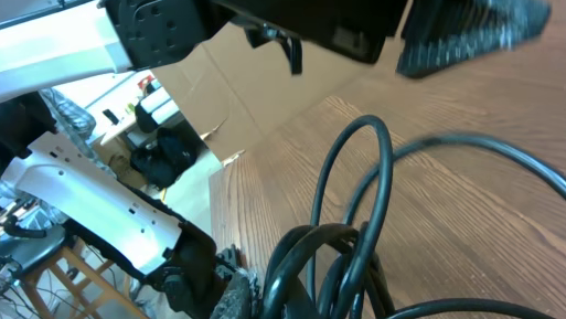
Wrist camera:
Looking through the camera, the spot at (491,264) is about 39 centimeters away.
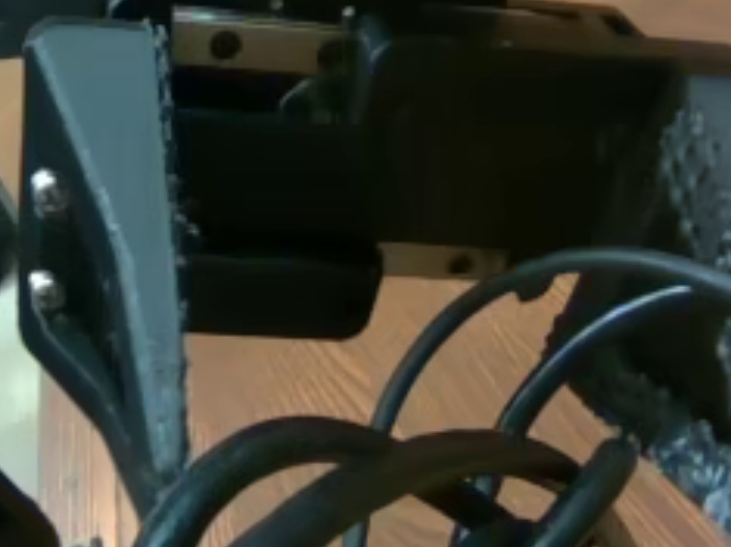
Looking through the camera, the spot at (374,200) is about 20 centimeters away.
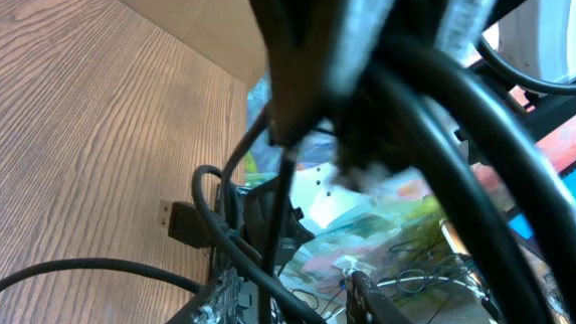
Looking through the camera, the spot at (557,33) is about 26 centimeters away.
